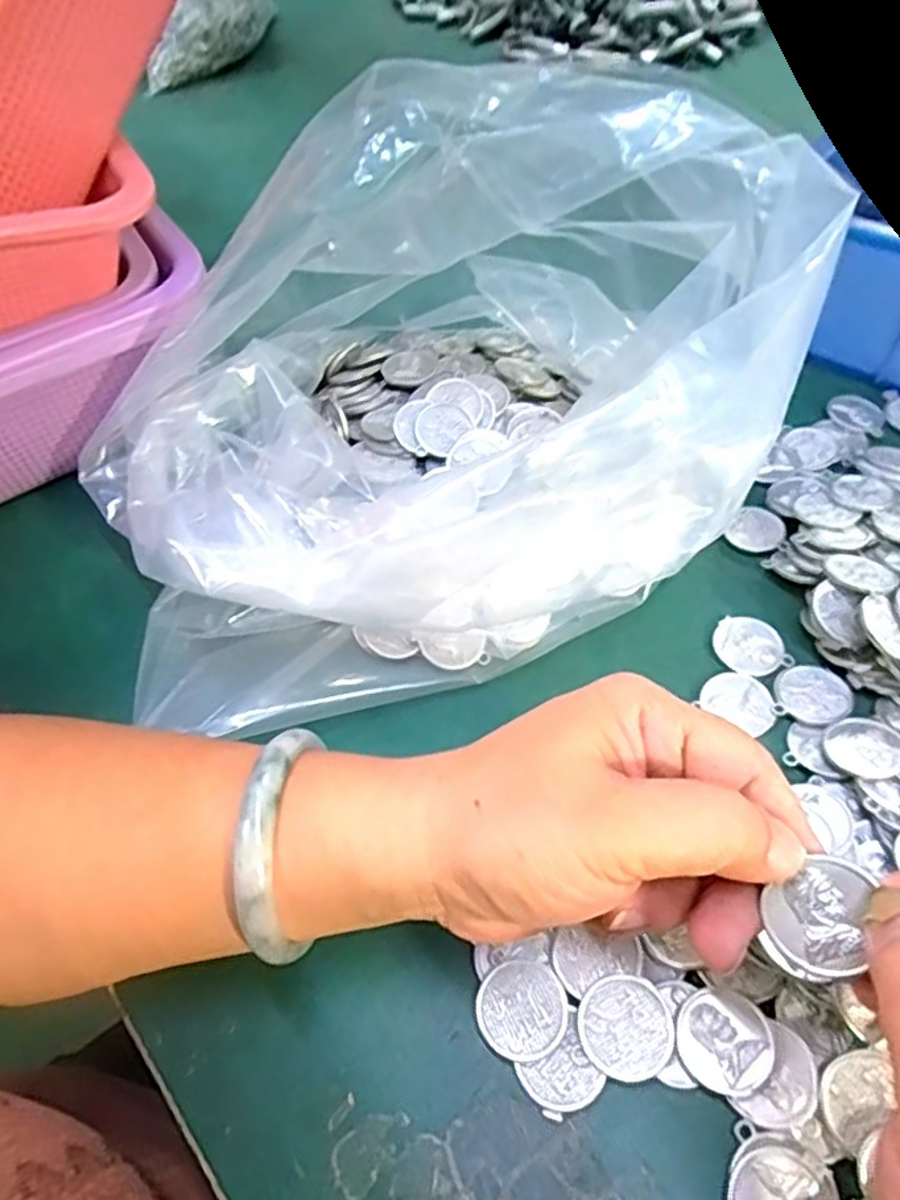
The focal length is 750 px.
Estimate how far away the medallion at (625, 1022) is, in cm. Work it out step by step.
Endpoints: (625, 975), (625, 1084)
Actual span ≈ 3.5 cm
Apparent span = 1084 − 975 = 109 px
Depth = focal length × actual span ÷ apparent span = 750 × 3.5 ÷ 109 = 24.1 cm
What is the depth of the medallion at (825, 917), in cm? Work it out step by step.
Endpoints: (818, 854), (818, 982)
Actual span ≈ 3.2 cm
Apparent span = 982 − 854 = 128 px
Depth = focal length × actual span ÷ apparent span = 750 × 3.2 ÷ 128 = 18.8 cm
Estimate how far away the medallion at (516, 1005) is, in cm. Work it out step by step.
Endpoints: (521, 959), (521, 1063)
Actual span ≈ 3.4 cm
Apparent span = 1063 − 959 = 104 px
Depth = focal length × actual span ÷ apparent span = 750 × 3.4 ÷ 104 = 24.5 cm
